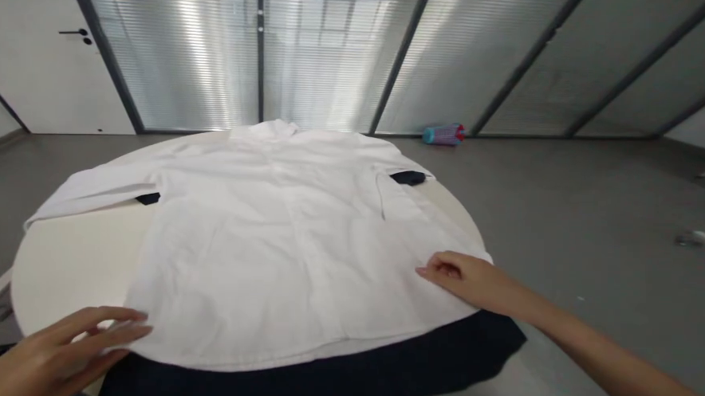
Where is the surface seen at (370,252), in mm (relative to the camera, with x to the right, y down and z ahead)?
(21, 104, 405)

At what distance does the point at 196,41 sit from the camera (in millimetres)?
2487

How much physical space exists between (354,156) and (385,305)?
0.42 metres

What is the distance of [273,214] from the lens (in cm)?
42.7

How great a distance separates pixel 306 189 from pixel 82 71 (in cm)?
229.3

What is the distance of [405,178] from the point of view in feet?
2.03

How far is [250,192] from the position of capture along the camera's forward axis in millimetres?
444

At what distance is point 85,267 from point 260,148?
0.43 metres

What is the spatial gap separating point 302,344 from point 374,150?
1.803 feet

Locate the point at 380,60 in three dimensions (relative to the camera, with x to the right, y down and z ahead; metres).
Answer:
(0.226, -1.467, 2.014)

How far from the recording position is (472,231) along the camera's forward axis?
1.737ft

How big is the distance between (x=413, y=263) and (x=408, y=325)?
105 millimetres

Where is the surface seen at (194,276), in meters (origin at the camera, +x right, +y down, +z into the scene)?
(-0.206, 0.139, 0.309)

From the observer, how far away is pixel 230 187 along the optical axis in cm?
43.8

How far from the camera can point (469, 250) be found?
0.48m

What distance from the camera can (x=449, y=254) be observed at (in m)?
0.40

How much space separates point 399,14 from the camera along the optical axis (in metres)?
1.76
